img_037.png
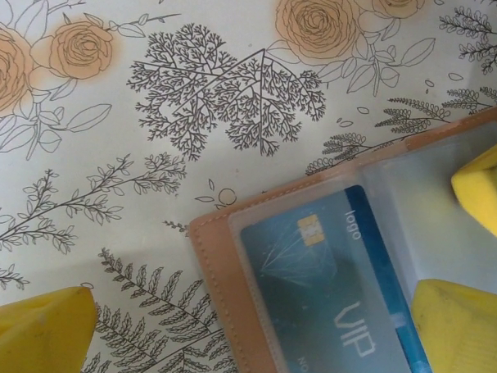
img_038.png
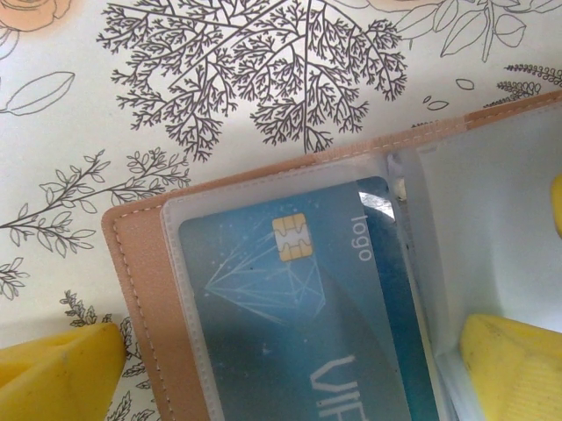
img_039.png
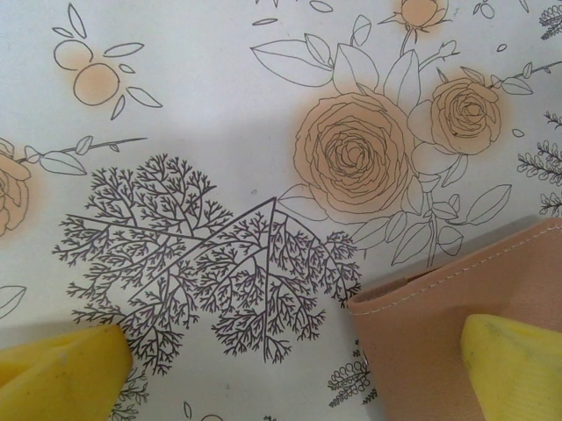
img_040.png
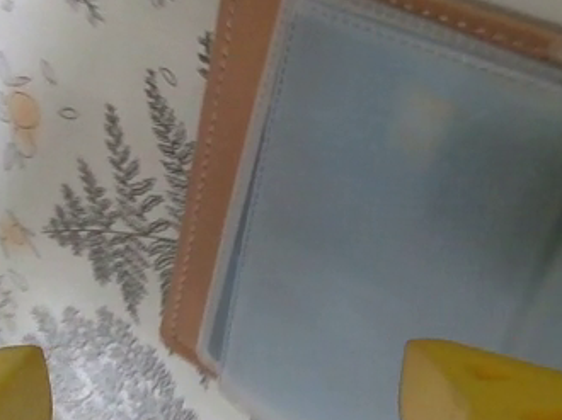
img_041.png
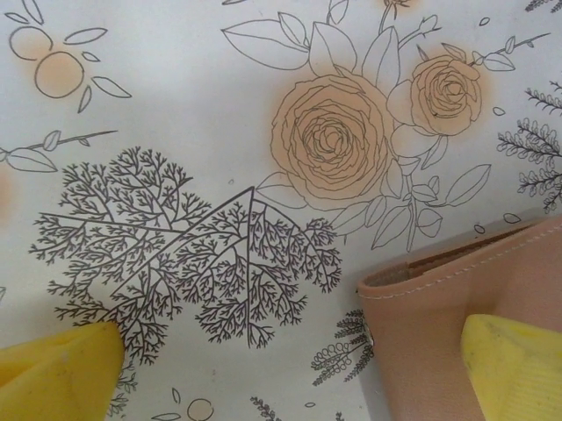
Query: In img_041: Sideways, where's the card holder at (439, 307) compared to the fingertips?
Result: 42 mm right.
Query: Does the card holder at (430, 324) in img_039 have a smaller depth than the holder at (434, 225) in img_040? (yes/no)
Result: Yes.
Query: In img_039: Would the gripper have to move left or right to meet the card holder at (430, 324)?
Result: Right.
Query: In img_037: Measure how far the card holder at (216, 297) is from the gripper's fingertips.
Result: 43 mm.
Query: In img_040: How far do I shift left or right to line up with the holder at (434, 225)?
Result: 38 mm right.
